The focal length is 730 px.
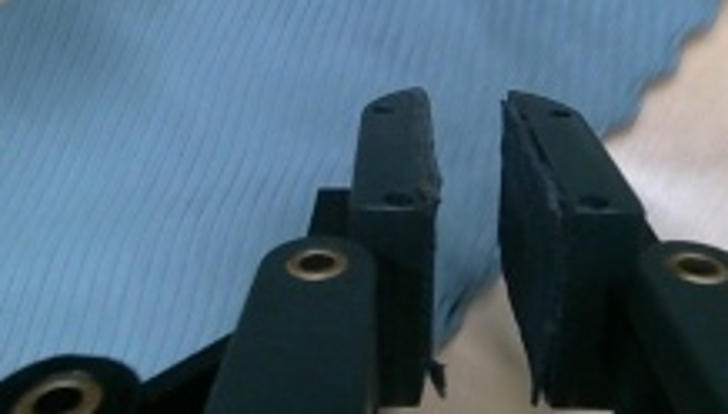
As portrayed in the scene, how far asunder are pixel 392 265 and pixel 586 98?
3.06 inches

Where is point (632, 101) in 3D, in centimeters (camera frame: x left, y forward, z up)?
(-5.1, 13.4, 2.0)

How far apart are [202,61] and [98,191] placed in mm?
33

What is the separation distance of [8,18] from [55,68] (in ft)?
0.067

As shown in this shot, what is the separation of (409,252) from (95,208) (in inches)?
3.43

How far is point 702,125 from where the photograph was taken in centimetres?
13.0

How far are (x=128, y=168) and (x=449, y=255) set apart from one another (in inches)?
2.63

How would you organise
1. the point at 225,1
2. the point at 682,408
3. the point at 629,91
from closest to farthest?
the point at 682,408 → the point at 629,91 → the point at 225,1

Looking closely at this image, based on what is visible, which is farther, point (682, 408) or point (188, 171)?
point (188, 171)

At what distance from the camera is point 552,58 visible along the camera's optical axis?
14.1 cm

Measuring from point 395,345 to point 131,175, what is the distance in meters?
0.084

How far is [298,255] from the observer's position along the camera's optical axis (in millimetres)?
74

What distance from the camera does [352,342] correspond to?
0.062 meters

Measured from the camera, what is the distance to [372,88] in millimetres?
144

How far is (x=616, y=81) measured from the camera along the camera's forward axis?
0.446 ft

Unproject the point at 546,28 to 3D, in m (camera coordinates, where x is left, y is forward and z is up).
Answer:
(-0.037, 0.143, 0.036)

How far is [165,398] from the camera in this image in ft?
0.218

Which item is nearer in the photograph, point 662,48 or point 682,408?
point 682,408

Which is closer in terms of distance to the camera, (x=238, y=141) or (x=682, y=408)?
(x=682, y=408)

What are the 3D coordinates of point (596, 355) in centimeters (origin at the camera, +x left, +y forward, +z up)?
(-2.4, 7.5, -1.5)

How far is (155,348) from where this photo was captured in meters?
0.129

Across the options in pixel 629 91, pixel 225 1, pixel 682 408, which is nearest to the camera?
pixel 682 408

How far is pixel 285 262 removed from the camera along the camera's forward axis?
7.3 cm
